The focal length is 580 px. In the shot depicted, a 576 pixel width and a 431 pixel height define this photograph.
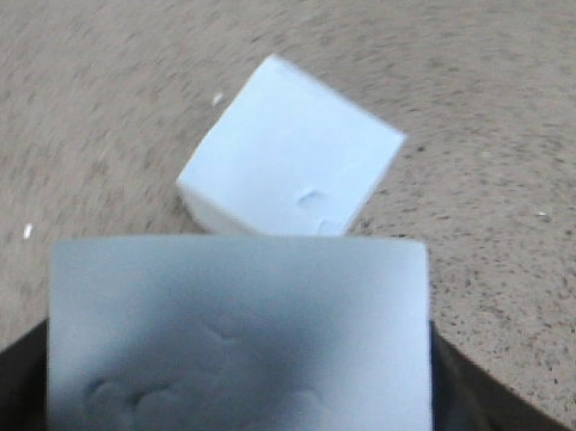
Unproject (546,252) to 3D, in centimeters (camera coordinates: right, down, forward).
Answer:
(11.2, 1.6, 26.5)

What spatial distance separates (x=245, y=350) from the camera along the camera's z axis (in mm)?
83

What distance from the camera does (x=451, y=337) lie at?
25.3 centimetres

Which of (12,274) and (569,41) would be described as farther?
(569,41)

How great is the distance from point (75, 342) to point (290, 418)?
3.3 centimetres

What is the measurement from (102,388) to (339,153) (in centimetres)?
14.4

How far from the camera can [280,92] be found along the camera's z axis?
8.53 inches

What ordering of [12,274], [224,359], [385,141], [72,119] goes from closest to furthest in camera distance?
[224,359], [385,141], [12,274], [72,119]

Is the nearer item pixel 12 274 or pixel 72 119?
pixel 12 274

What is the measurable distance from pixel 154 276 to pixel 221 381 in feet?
0.06

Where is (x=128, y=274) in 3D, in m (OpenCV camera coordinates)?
(-0.023, 0.008, 0.083)

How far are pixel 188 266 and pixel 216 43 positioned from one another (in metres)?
0.23

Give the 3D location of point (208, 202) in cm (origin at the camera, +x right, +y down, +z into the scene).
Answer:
(-2.8, -0.5, 20.7)

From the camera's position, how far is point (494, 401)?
8.4cm

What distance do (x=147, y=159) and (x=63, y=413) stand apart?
0.659 ft

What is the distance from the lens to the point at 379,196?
27.0 cm

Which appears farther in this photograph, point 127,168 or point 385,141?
point 127,168

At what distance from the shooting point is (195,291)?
8.3cm

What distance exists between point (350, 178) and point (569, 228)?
4.69 inches

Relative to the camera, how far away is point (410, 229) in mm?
266

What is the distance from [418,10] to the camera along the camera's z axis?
0.978 feet

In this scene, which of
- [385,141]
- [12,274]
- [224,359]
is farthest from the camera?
[12,274]

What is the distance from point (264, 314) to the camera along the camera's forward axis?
84mm
